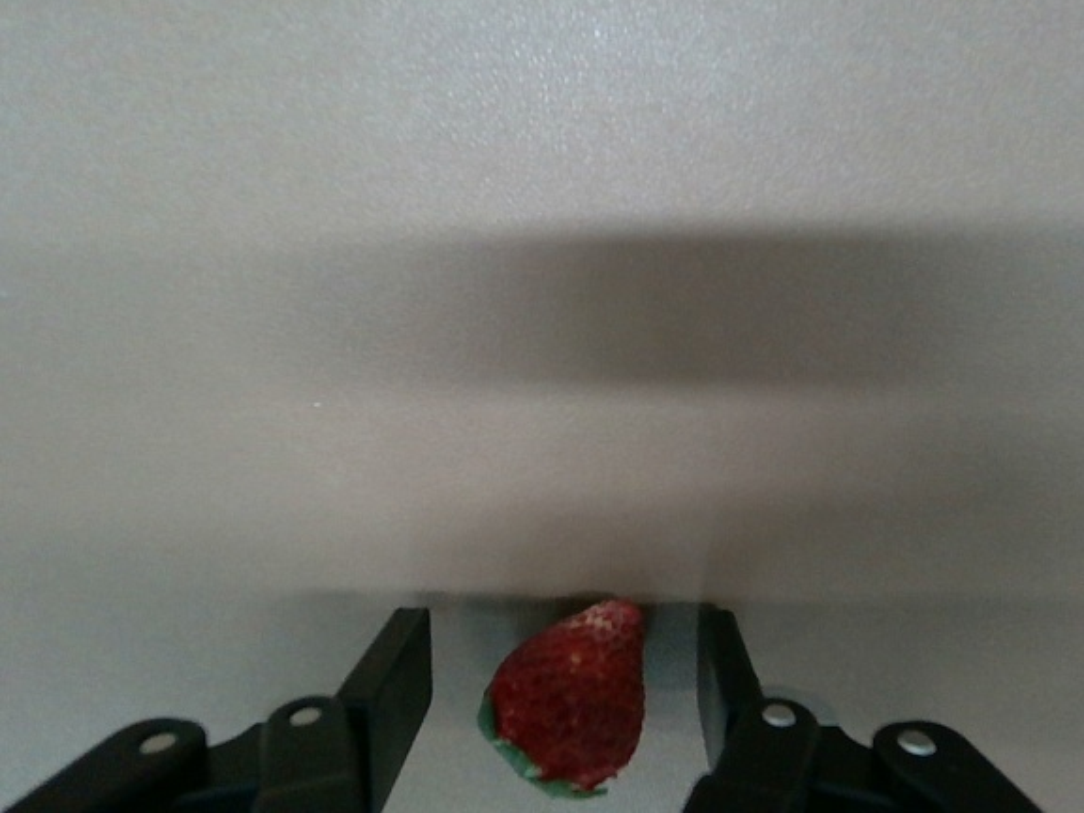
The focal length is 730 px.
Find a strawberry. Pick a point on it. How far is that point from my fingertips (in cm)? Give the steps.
Where the fingertips would meet: at (562, 645), depth: about 16.4 cm
Strawberry: at (561, 704), depth: about 13.0 cm
Ahead = object depth - fingertip depth = 13.0 - 16.4 = -3.4 cm
Right of the fingertips: about 0.2 cm
Down from the fingertips: about -0.2 cm
Distance = sqrt(ahead^2 + right^2 + down^2) = sqrt((-3.4)^2 + 0.2^2 + (-0.2)^2) = 3.4 cm
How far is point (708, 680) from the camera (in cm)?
13.5
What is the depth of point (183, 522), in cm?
15.4
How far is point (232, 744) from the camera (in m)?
0.113
